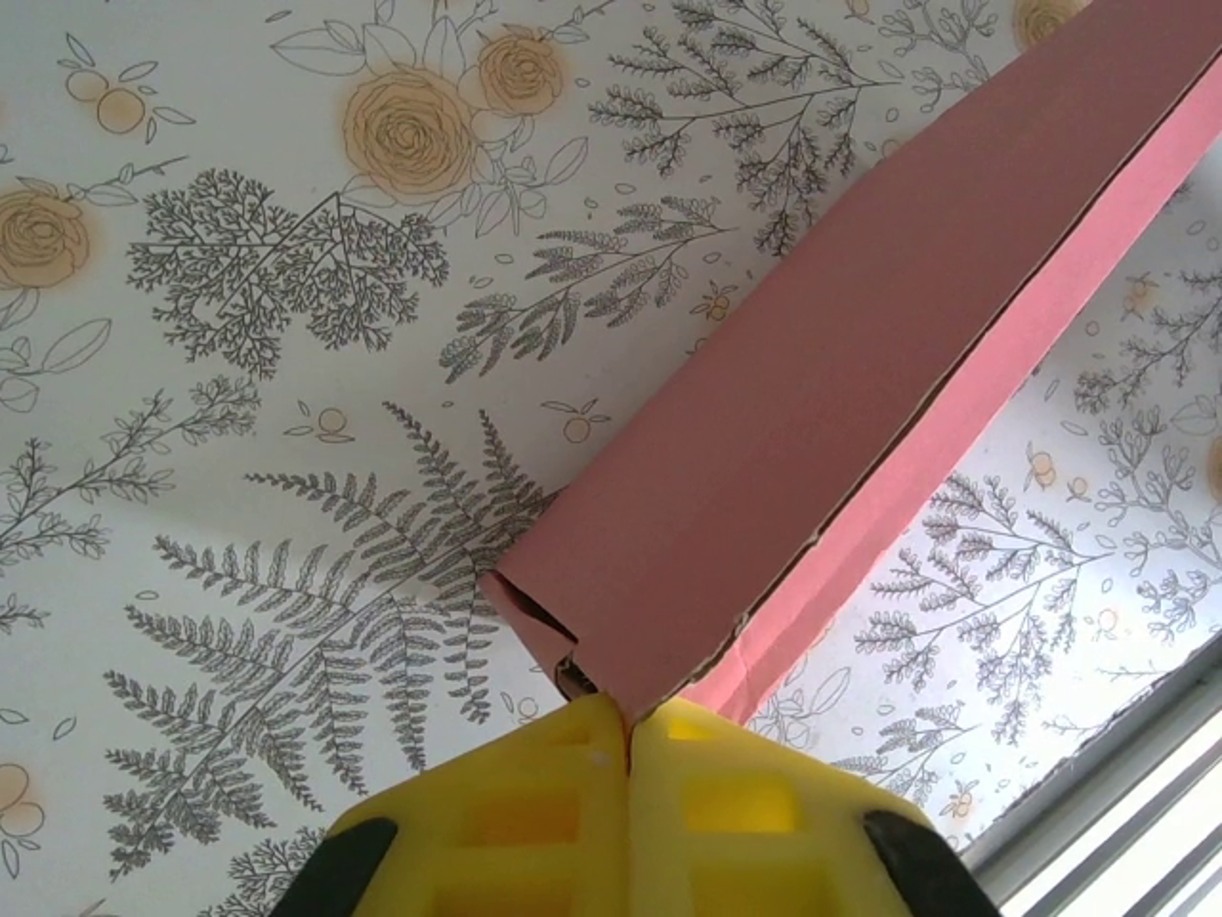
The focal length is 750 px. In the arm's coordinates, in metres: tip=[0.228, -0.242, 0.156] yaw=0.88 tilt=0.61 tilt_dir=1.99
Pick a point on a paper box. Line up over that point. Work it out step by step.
Paper box: at (707, 549)
Spot straight below the gripper: (492, 611)
Gap right in the picture ≈ 0.016 m
Gap up in the picture ≈ 0.022 m
Picture right, in the arm's axes = (cos(yaw), sin(yaw)) = (cos(0.88), sin(0.88)) = (0.637, 0.771)
Picture up, in the arm's axes = (-sin(yaw), cos(yaw)) = (-0.771, 0.637)
Move = gap right × picture right + gap up × picture up = 0.016 × (0.637, 0.771) + 0.022 × (-0.771, 0.637) = (-0.007, 0.026) m
Target = tip + move = (0.228, -0.242) + (-0.007, 0.026) = (0.221, -0.216) m
Length of the move = √((-0.007)² + 0.026²) = 0.027 m
Lined up before moving (within 0.02 m)? 0.027 ≥ 0.02, so no
